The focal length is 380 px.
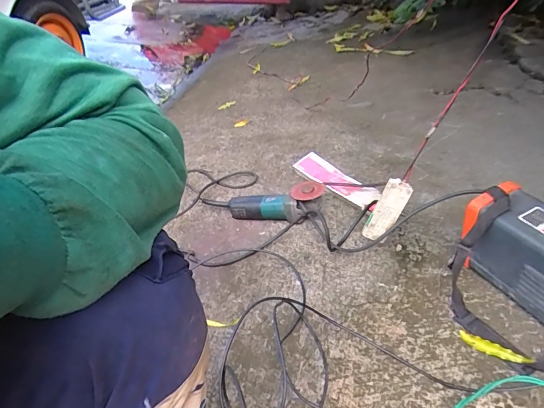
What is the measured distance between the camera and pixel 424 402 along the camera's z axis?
609 mm

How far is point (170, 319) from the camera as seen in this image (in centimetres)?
23.6

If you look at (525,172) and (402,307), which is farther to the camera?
(525,172)

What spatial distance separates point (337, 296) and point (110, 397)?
0.628m

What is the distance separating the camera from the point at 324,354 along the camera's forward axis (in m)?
0.693

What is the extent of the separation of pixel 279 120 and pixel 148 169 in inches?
55.34

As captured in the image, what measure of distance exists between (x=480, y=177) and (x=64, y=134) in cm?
111.0

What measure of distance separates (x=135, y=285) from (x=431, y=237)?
81.7 centimetres

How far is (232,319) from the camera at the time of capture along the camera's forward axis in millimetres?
794

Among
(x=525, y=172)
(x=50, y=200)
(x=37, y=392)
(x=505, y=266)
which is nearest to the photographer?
(x=50, y=200)

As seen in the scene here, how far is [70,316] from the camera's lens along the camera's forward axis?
205mm

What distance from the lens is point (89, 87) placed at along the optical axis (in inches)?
9.54

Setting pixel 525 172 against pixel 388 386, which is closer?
pixel 388 386

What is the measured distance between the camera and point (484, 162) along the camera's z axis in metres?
1.134

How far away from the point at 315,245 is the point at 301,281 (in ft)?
0.386

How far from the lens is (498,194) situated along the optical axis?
704mm

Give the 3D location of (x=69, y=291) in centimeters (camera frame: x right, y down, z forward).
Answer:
(-10.4, 4.5, 19.7)

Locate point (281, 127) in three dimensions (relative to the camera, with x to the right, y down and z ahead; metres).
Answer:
(0.038, -0.311, 1.559)

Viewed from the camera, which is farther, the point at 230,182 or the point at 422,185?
the point at 230,182

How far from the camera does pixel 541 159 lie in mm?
1088

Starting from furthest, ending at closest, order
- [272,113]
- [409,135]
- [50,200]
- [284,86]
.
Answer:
[284,86] → [272,113] → [409,135] → [50,200]

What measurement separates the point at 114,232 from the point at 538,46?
245.1 cm

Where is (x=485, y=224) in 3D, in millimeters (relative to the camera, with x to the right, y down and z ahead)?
(386, 38, 701)
